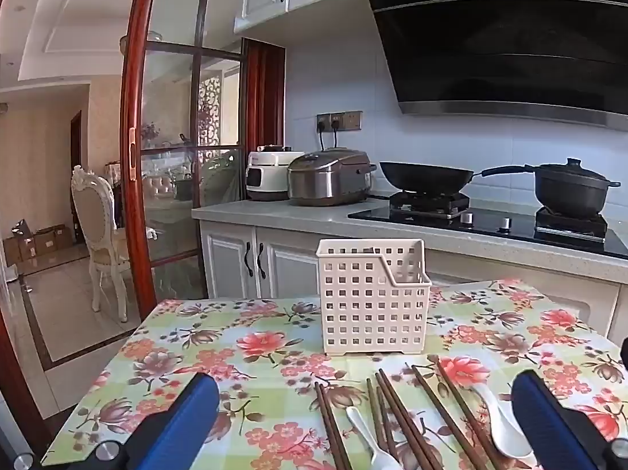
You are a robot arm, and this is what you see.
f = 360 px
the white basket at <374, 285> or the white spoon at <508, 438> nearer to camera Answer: the white spoon
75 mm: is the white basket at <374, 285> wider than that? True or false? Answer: true
